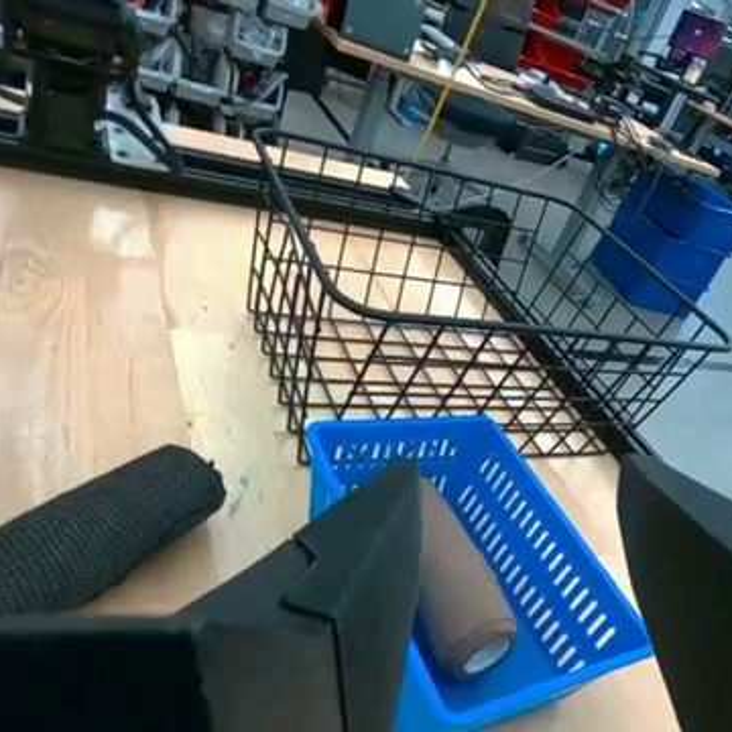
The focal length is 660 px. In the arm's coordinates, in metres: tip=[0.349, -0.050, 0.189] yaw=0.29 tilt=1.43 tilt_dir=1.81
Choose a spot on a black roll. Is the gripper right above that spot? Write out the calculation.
Black roll: pixel (41, 566)
Where the gripper would land: below the picture
Offset right in the picture ≈ -0.119 m
Offset up in the picture ≈ 0.085 m
Picture right, in the arm's axes = (cos(yaw), sin(yaw)) = (cos(0.29), sin(0.29)) = (0.958, 0.286)
Picture up, in the arm's axes = (-sin(yaw), cos(yaw)) = (-0.286, 0.958)
Move = offset right · picture right + offset up · picture up = -0.119 · (0.958, 0.286) + 0.085 · (-0.286, 0.958) = (-0.138, 0.047) m
New position = tip + move = (0.349, -0.050) + (-0.138, 0.047) = (0.211, -0.003) m
Distance to move = √((-0.138)² + 0.047²) = 0.146 m
Lined up (within 0.02 m)? 0.146 ≥ 0.02, so no
